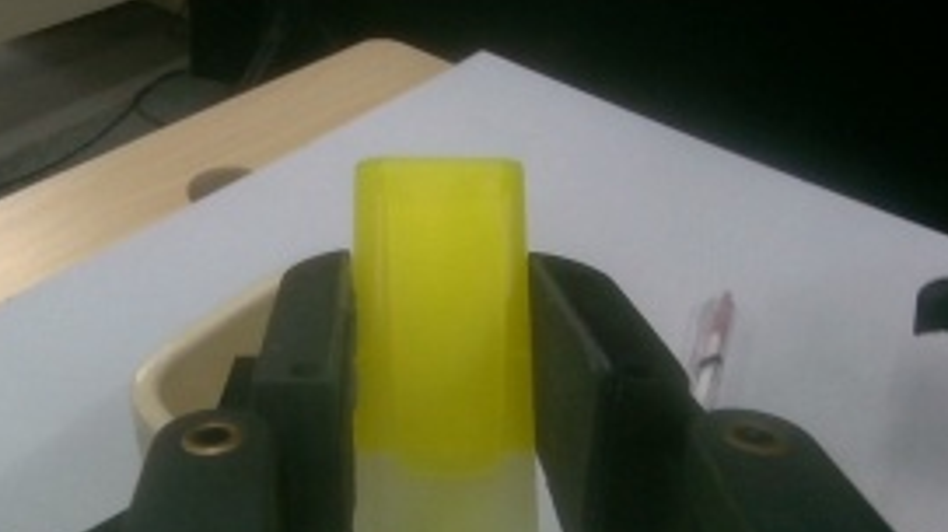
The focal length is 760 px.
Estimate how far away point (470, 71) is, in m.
0.570
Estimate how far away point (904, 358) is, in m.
0.370
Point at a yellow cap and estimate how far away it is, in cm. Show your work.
Pixel: (442, 225)
Edges: (439, 162), (445, 469)
Apparent size = sqrt((445 - 439)^2 + (469 - 162)^2) = 307 px
Real size ≈ 3.5 cm
Distance from the camera = focal length * real size / apparent size = 760 * 3.5 / 307 = 8.7 cm
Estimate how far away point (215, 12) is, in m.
1.600
